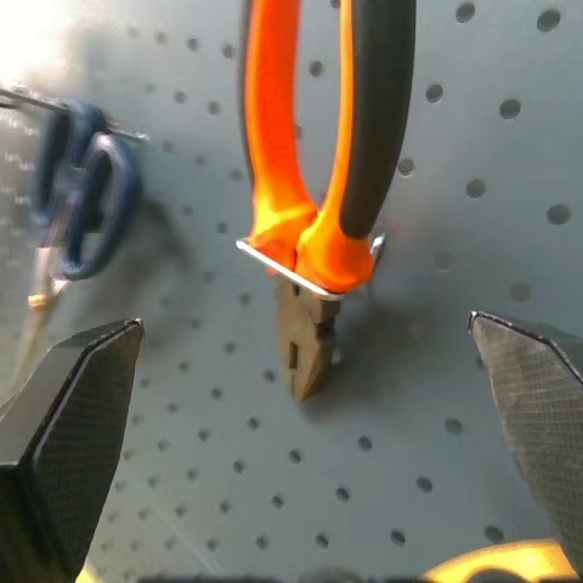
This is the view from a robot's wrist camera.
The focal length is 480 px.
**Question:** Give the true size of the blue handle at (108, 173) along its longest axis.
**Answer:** approx. 2.8 in

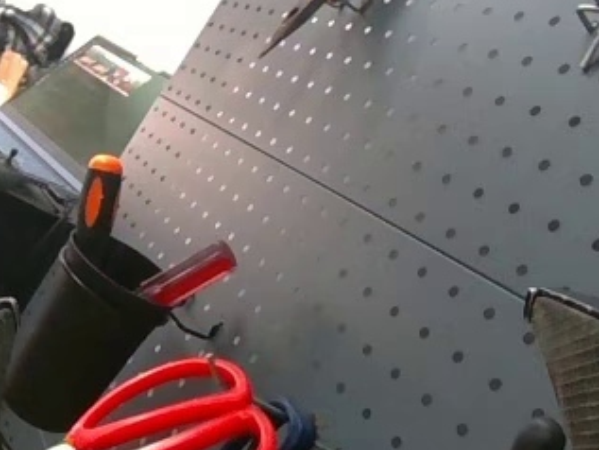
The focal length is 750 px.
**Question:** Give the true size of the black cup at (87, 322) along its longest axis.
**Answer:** approx. 4.9 in

